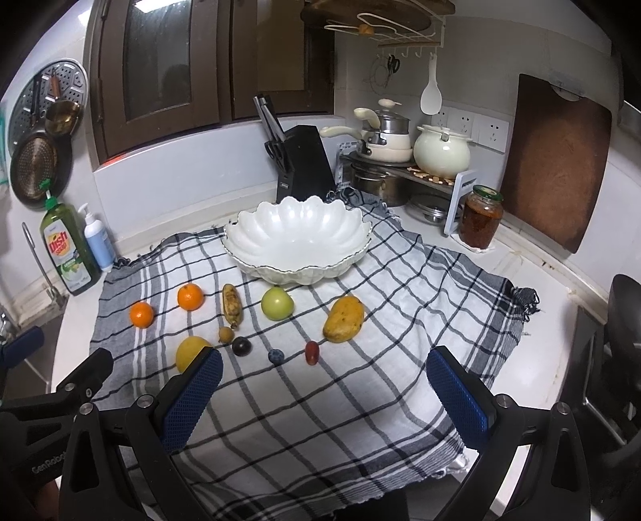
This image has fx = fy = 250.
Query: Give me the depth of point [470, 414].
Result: 0.063 m
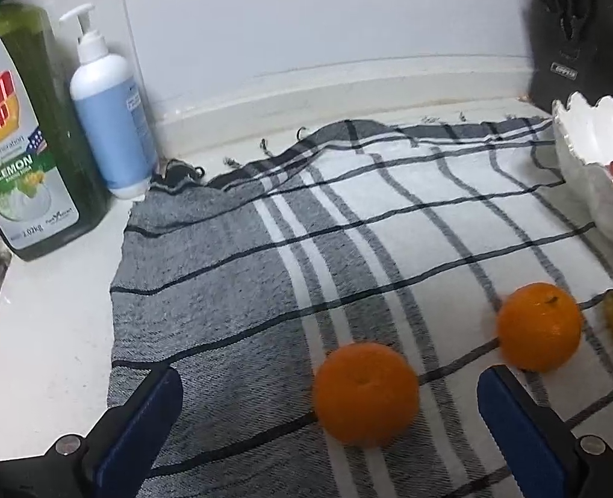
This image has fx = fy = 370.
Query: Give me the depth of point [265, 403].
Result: 0.170 m
